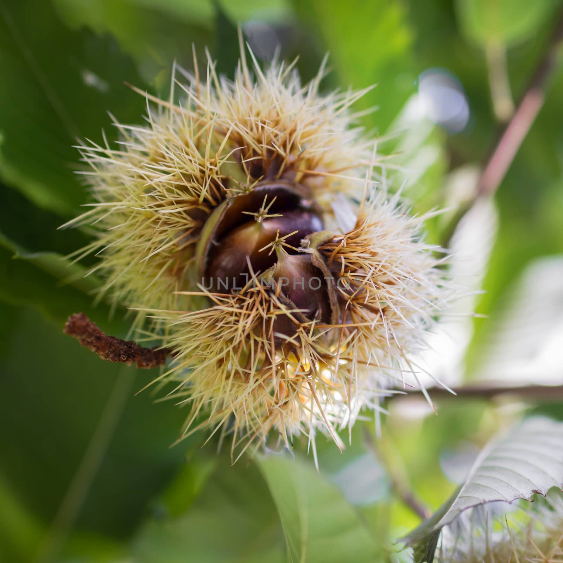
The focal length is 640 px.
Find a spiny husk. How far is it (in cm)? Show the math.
Location: (253, 322)
Edge pixels: (174, 72), (357, 415)
Size in the image = √((357 − 174)² + (415 − 72)²) = 389 px
True size ≈ 8.6 cm
Depth = focal length × true size / size in the image = 640 × 8.6 / 389 = 14.1 cm
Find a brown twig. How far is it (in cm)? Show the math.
Location: (114, 345)
Edge pixels: (65, 324), (162, 364)
Size in the image = √((162 − 65)² + (364 − 324)²) = 105 px
True size ≈ 2.1 cm
Depth = focal length × true size / size in the image = 640 × 2.1 / 105 = 12.8 cm
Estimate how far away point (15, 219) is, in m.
0.159
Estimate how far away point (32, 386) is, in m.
0.186
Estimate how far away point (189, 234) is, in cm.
14.6
